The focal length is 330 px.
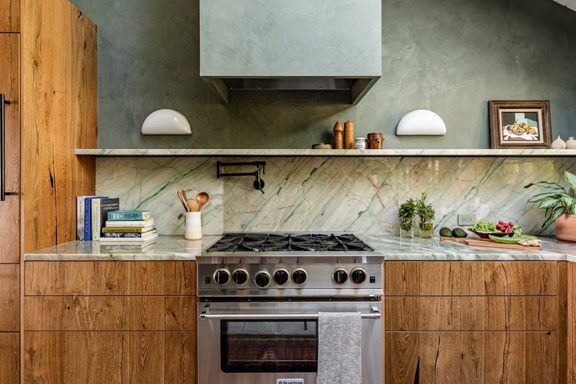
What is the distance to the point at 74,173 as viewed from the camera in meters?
2.10

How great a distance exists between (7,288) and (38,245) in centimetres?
24

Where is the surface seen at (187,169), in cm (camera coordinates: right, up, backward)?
(-70, 16, -232)

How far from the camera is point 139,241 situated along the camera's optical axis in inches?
79.1

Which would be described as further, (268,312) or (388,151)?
(388,151)

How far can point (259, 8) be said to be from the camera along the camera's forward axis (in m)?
1.79

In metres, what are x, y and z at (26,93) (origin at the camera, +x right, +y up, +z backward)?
(-1.32, 0.50, -1.67)

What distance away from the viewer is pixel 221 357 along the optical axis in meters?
1.59

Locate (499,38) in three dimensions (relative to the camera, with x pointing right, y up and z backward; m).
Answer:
(1.49, 1.08, -2.33)

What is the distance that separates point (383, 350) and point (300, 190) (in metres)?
1.12

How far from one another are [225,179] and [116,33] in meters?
1.28

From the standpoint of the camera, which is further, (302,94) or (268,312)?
(302,94)

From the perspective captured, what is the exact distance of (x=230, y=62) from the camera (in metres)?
1.78

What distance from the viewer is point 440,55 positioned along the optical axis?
233 centimetres

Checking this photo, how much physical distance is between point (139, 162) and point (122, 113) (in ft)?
1.18

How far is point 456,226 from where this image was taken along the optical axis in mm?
2311

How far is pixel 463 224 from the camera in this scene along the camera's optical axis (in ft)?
7.57

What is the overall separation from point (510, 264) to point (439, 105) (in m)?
1.19

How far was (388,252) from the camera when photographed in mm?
1673

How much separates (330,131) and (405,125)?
509 mm

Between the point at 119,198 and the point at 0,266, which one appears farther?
the point at 119,198
